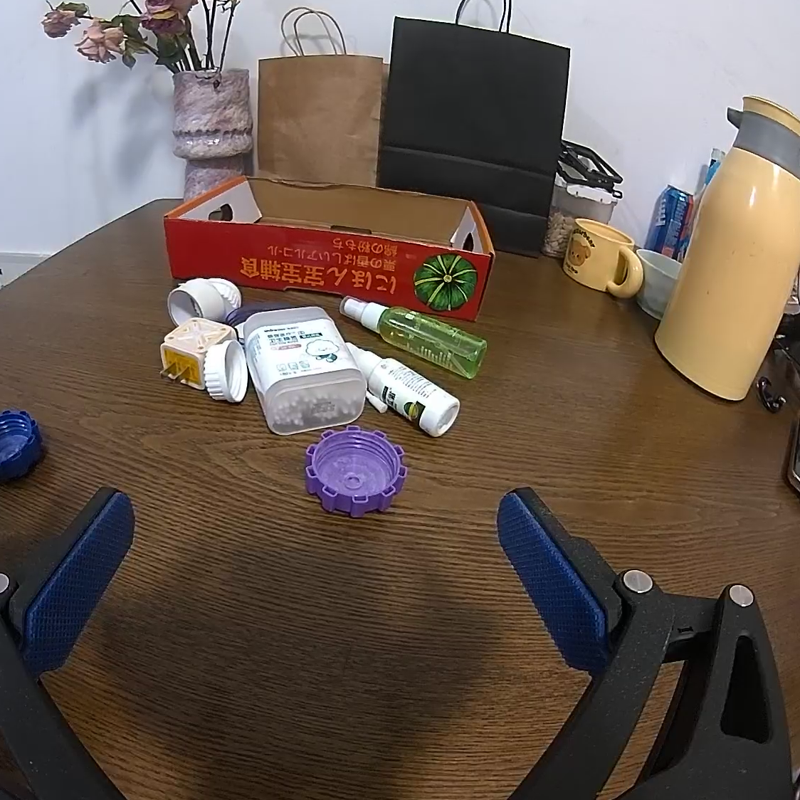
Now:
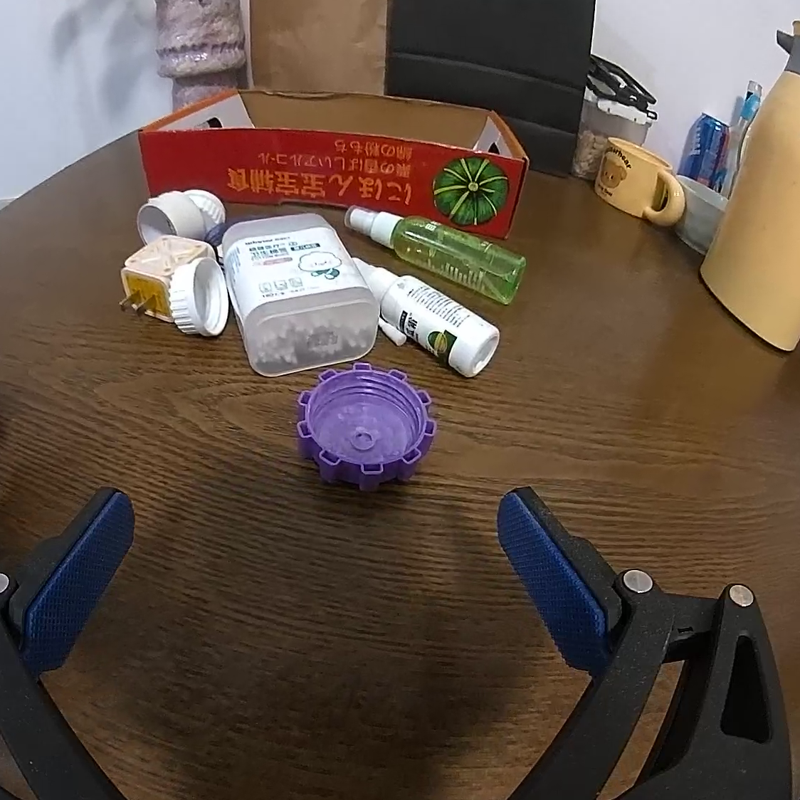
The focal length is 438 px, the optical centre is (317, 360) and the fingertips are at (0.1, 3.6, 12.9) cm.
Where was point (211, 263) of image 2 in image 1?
[234, 344]
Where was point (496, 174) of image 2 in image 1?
[467, 268]
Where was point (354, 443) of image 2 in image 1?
[346, 483]
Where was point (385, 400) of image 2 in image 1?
[369, 452]
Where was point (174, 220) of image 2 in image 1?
[201, 304]
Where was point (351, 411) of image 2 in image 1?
[344, 460]
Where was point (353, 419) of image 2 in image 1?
[345, 467]
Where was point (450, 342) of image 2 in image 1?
[420, 410]
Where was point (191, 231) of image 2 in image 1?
[214, 314]
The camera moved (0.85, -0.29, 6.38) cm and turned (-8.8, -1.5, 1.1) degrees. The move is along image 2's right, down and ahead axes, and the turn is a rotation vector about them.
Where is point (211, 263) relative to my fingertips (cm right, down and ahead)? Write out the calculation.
Same point in image 1: (234, 344)
Lens distortion: too large to triangulate
Estimated depth ≈ 22.3 cm
Right of the camera ≈ -5.6 cm
Down from the camera ≈ -5.2 cm
From the fingertips = (right, down, depth) - fingertips = (-5.6, -5.2, 22.3) - (0.1, 3.6, 12.9) = (-5.7, -8.8, 9.4) cm
Is that point where the fingertips would close? no
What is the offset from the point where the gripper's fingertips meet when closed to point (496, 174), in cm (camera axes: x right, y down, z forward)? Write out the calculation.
Same point in image 1: (467, 268)
Lens distortion: too large to triangulate
Estimated depth ≈ 28.5 cm
Right of the camera ≈ 13.4 cm
Down from the camera ≈ -13.9 cm
From the fingertips = (right, down, depth) - fingertips = (13.4, -13.9, 28.5) - (0.1, 3.6, 12.9) = (13.3, -17.5, 15.6) cm
Is that point where the fingertips would close? no
